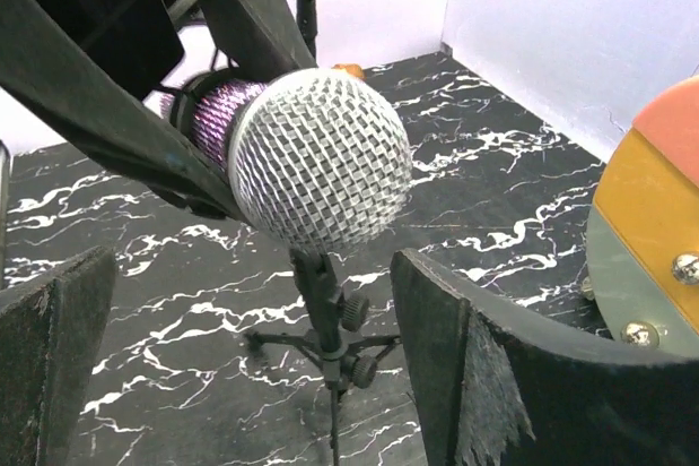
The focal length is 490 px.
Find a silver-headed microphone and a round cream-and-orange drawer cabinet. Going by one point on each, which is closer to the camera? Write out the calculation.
Silver-headed microphone: at (321, 160), depth ≈ 12.0 cm
Round cream-and-orange drawer cabinet: at (680, 217), depth ≈ 32.2 cm
Comparison: 12.0 < 32.2
Answer: silver-headed microphone
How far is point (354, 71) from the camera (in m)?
0.712
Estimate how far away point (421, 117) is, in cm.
69.2
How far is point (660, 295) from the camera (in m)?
0.346
